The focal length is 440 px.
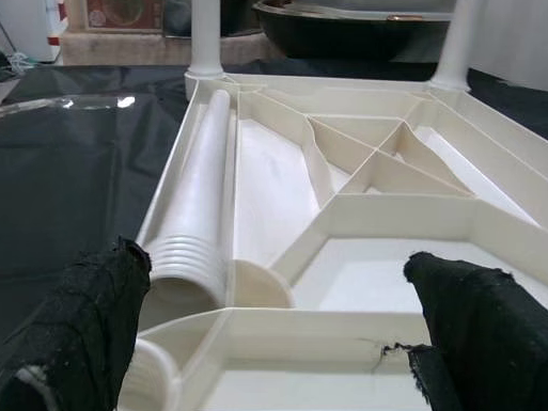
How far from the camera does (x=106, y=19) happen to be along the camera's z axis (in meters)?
1.008

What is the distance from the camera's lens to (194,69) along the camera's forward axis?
550 millimetres

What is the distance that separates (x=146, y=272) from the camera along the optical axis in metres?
0.104

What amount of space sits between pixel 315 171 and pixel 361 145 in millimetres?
48

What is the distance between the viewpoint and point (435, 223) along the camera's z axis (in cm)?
29.3

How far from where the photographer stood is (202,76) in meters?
0.544

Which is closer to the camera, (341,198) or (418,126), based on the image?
(341,198)

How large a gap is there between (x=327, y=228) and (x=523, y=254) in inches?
4.69

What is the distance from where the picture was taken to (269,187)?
0.357 meters

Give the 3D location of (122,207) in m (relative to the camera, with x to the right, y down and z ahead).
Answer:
(-0.117, 0.002, 0.330)

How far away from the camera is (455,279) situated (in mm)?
87

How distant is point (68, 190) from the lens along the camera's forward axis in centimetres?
34.6

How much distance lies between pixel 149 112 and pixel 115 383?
18.93 inches

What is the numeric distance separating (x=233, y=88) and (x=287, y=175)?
8.14 inches

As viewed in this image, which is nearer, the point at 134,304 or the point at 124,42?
the point at 134,304

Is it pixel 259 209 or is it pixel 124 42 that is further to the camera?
pixel 124 42

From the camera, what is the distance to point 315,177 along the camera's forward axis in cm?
36.5

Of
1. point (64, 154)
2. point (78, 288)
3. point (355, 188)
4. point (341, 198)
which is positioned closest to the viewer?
point (78, 288)

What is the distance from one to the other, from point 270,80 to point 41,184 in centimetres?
30.0

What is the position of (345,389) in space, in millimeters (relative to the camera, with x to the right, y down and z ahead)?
(29, 76, 182)

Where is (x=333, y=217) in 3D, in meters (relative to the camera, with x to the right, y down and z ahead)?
(0.039, 0.008, 0.286)

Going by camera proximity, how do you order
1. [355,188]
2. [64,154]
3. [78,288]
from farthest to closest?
[64,154] → [355,188] → [78,288]

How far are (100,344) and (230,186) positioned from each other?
0.279 m
